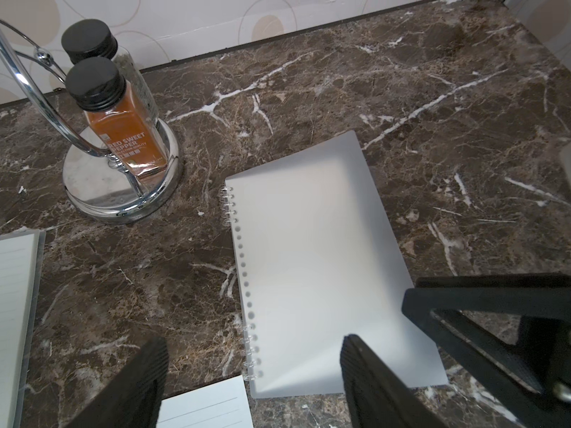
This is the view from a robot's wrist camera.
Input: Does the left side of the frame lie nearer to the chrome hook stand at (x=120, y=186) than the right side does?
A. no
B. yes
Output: B
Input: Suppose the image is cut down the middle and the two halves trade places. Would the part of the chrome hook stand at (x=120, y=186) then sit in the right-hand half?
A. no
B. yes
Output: B
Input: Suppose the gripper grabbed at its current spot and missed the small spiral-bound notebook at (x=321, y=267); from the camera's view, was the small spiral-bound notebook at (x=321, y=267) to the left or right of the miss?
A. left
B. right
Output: B
